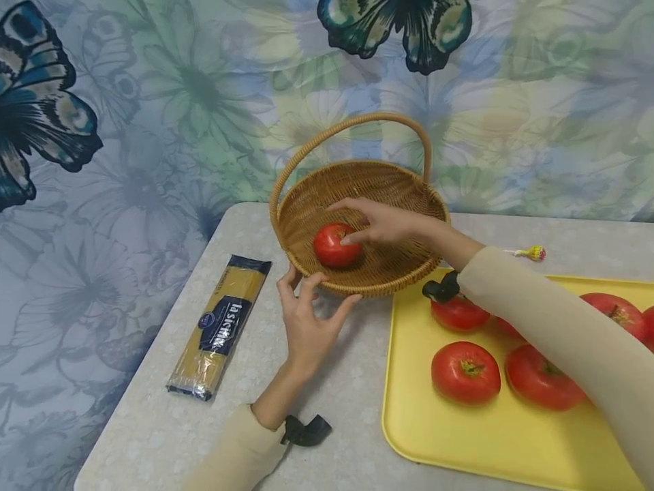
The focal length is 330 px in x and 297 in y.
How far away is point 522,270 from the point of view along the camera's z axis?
33.0 centimetres

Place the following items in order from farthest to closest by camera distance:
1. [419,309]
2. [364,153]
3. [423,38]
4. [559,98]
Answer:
1. [364,153]
2. [419,309]
3. [559,98]
4. [423,38]

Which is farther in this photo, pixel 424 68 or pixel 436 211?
pixel 436 211

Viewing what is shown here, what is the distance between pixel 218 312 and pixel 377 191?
1.194 ft

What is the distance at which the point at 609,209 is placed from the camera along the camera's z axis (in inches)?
21.57

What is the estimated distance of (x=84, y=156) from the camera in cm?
41.8

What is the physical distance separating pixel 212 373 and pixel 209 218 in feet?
1.269

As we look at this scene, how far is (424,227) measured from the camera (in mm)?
400

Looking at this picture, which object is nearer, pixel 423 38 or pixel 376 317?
pixel 423 38

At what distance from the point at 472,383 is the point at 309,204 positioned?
0.401 m

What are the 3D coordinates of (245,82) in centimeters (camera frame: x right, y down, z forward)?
(-11.3, -25.4, 45.7)

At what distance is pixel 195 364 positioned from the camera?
487 millimetres

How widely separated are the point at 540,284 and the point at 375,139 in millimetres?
356

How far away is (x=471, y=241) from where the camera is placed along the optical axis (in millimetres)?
381

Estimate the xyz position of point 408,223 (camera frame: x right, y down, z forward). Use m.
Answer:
(0.103, -0.031, 0.413)

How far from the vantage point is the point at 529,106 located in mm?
429

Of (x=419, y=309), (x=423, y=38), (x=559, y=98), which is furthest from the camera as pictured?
(x=419, y=309)

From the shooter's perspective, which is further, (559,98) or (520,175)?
(520,175)

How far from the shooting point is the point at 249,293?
565mm

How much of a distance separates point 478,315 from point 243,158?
0.496 meters

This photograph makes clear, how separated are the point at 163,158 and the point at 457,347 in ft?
1.877

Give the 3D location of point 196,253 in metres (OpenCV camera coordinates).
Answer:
(-0.252, 0.017, 0.637)

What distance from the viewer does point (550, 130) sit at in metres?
0.449
